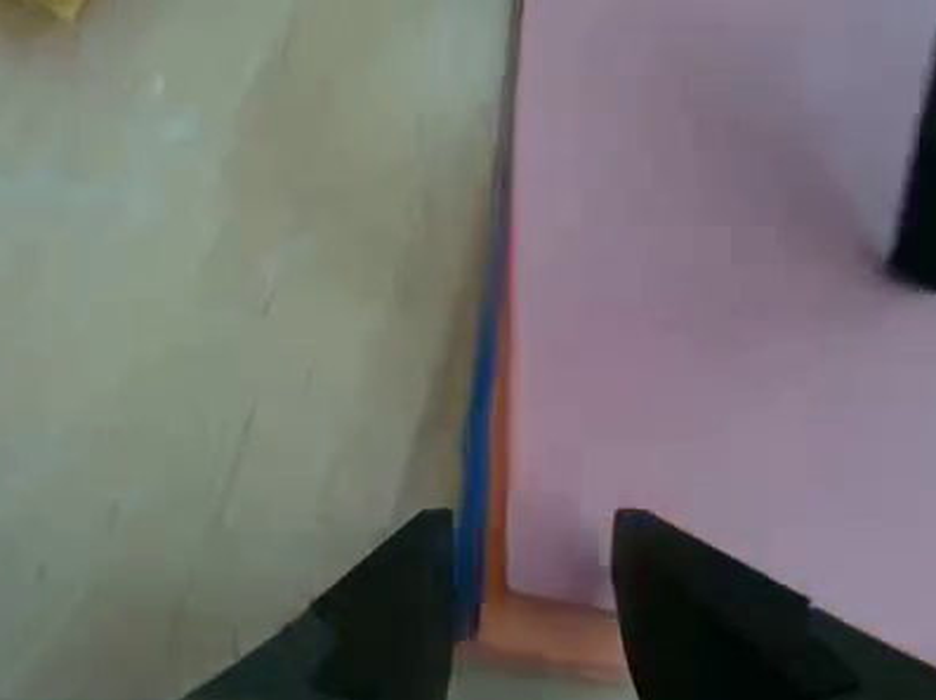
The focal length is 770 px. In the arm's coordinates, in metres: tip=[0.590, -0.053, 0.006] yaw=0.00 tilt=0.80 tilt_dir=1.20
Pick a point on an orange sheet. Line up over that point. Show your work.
Orange sheet: at (543, 630)
Spot straight below the gripper: (511, 568)
Gap right in the picture ≈ 0.005 m
Gap up in the picture ≈ -0.010 m
Picture right, in the arm's axes = (cos(yaw), sin(yaw)) = (cos(0.00), sin(0.00)) = (1.000, 0.000)
Picture up, in the arm's axes = (-sin(yaw), cos(yaw)) = (0.000, 1.000)
Move = gap right × picture right + gap up × picture up = 0.005 × (1.000, 0.000) + (-0.010) × (0.000, 1.000) = (0.005, -0.010) m
Goal = tip + move = (0.590, -0.053) + (0.005, -0.010) = (0.595, -0.063) m
Distance to move = √(0.005² + (-0.010)²) = 0.011 m
Lined up already (within 0.02 m)? 0.011 < 0.02, so yes
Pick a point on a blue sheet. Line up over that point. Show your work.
Blue sheet: at (479, 448)
Spot straight below the gripper: (511, 568)
Gap right in the picture ≈ -0.006 m
Gap up in the picture ≈ 0.018 m
Picture right, in the arm's axes = (cos(yaw), sin(yaw)) = (cos(0.00), sin(0.00)) = (1.000, 0.000)
Picture up, in the arm's axes = (-sin(yaw), cos(yaw)) = (0.000, 1.000)
Move = gap right × picture right + gap up × picture up = -0.006 × (1.000, 0.000) + 0.018 × (0.000, 1.000) = (-0.006, 0.018) m
Goal = tip + move = (0.590, -0.053) + (-0.006, 0.018) = (0.584, -0.035) m
Distance to move = √((-0.006)² + 0.018²) = 0.019 m
Lined up already (within 0.02 m)? 0.019 < 0.02, so yes
